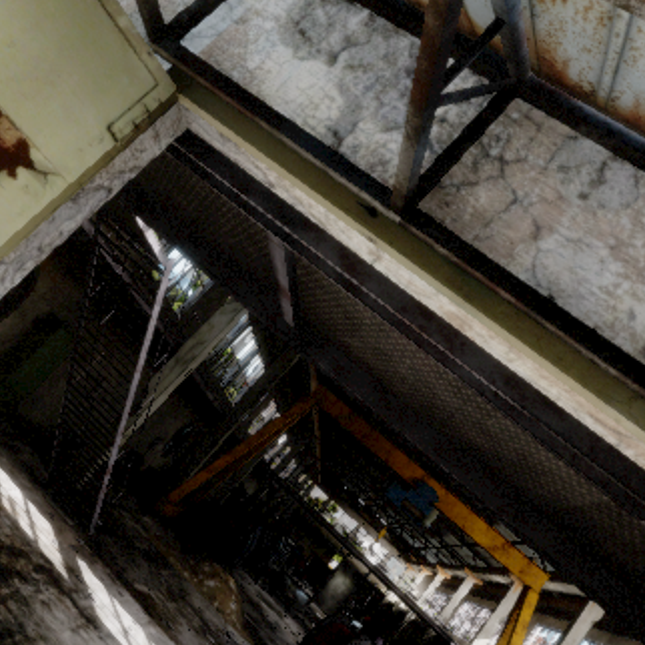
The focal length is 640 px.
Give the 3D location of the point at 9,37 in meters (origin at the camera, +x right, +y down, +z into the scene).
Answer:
(-1.26, -1.15, 2.39)

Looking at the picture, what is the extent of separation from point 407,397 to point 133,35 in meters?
3.08

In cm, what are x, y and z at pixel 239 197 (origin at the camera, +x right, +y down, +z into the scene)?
(-47, -71, 348)

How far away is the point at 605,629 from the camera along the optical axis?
2706 cm

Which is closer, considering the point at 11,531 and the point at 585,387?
the point at 585,387

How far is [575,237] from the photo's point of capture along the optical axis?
2695mm

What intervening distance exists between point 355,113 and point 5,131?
1525 millimetres

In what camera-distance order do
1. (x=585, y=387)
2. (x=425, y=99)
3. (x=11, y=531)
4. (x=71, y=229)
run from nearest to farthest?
(x=425, y=99) < (x=585, y=387) < (x=71, y=229) < (x=11, y=531)

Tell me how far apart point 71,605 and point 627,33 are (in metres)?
9.40

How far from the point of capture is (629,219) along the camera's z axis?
272 cm

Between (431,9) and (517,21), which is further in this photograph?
(517,21)

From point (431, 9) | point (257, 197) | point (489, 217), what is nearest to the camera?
point (431, 9)

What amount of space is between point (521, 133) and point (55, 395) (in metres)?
16.9

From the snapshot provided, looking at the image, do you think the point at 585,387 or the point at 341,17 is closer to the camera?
the point at 585,387

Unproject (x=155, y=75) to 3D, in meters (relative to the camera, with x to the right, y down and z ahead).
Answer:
(-0.78, -1.14, 2.81)

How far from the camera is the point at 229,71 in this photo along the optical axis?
2.99m

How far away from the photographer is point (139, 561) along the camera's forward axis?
551 inches

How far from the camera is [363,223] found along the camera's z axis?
270 centimetres

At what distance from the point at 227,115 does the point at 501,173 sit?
4.11ft

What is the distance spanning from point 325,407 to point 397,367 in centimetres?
1886

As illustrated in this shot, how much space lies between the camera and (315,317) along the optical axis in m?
4.81

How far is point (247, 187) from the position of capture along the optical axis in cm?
327

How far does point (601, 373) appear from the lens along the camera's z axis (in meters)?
2.50
